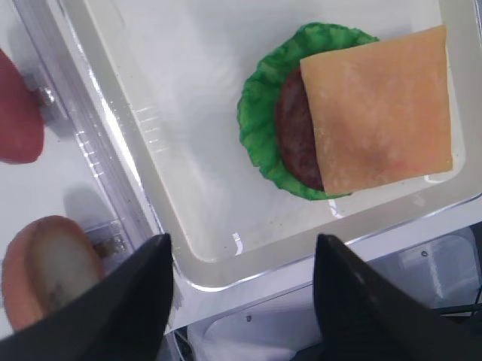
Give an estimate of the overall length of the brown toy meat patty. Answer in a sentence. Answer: The longest measurement of the brown toy meat patty is around 67 millimeters.
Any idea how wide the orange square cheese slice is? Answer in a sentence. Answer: To grasp the orange square cheese slice, the gripper must open about 80 millimeters.
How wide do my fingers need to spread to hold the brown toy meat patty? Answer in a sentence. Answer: A grasp on the brown toy meat patty requires a jaw opening of about 23 millimeters.
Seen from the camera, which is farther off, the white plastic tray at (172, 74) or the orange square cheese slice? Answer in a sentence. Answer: Comparing the orange square cheese slice and the white plastic tray at (172, 74), the more distant object is the white plastic tray.
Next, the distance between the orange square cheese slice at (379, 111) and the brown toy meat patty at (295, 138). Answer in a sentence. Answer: The orange square cheese slice at (379, 111) and the brown toy meat patty at (295, 138) sit about 51 millimeters from each other.
